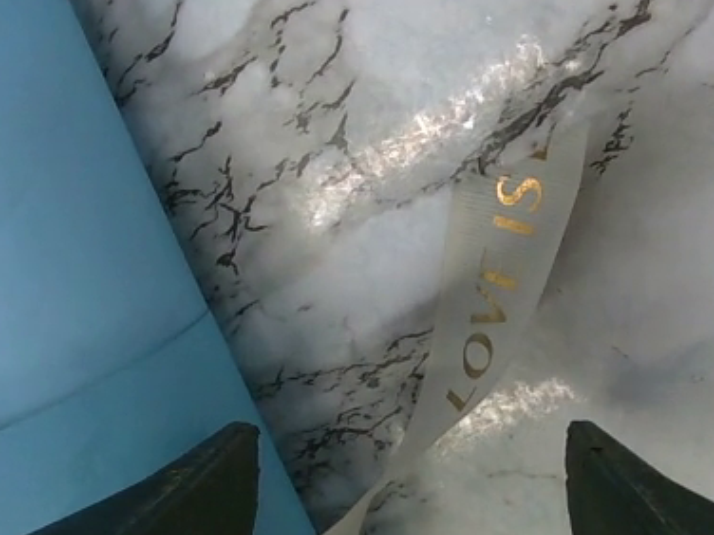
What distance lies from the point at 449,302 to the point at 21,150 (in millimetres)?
86

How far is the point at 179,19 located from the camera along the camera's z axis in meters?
0.17

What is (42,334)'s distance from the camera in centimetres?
13.6

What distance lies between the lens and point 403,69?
0.15 m

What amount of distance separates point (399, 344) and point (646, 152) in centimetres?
6.7

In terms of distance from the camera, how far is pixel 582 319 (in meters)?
0.15

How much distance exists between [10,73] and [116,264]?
3.7 cm

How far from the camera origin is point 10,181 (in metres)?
0.14

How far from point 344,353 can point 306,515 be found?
0.153ft

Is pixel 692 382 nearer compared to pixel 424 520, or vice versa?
pixel 692 382

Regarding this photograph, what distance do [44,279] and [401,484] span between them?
0.09 m

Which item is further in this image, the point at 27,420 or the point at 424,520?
the point at 424,520

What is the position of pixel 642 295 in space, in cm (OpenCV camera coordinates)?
(5.7, 0.5, 14.3)

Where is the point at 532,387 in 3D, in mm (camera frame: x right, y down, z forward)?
(38, 26, 158)

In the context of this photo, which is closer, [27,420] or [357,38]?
[27,420]

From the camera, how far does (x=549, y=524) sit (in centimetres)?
16.6

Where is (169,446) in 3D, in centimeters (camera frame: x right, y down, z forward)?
(-3.7, 3.6, 15.1)

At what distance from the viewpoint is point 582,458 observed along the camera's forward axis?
0.410 ft

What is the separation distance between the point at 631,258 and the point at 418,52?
0.06 m

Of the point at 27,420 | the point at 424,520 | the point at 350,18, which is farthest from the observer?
the point at 424,520

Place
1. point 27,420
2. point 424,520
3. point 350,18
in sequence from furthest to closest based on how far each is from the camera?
point 424,520
point 350,18
point 27,420

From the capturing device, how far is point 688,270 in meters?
0.14

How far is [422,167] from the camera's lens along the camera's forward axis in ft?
0.51
